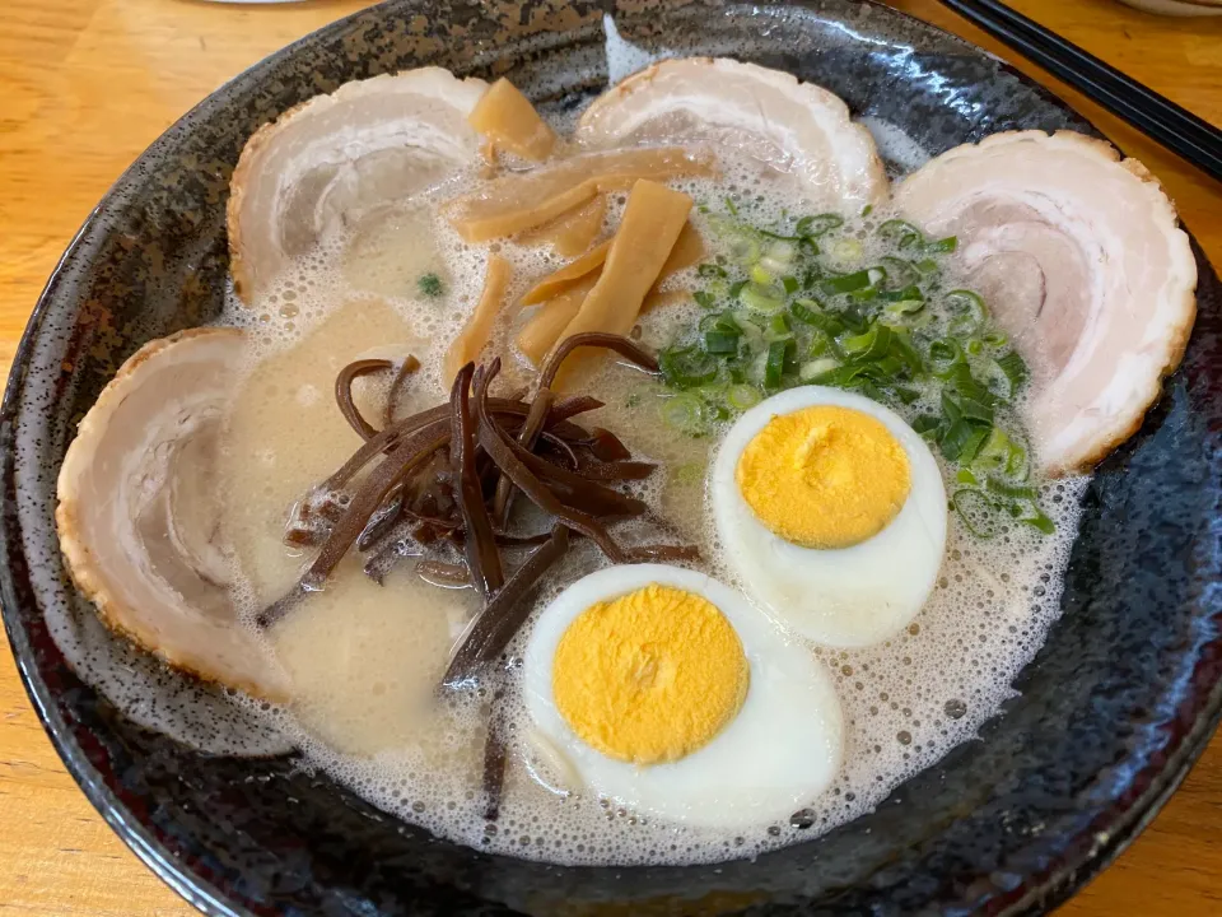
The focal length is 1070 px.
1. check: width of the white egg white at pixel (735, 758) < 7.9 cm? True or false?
true
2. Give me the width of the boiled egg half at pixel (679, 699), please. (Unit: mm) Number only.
40
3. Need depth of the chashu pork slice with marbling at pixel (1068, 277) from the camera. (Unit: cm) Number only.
21.4
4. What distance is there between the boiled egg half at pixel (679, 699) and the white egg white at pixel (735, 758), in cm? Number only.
1.4
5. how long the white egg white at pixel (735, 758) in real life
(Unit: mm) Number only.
56
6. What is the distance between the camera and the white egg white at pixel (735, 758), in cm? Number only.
17.5
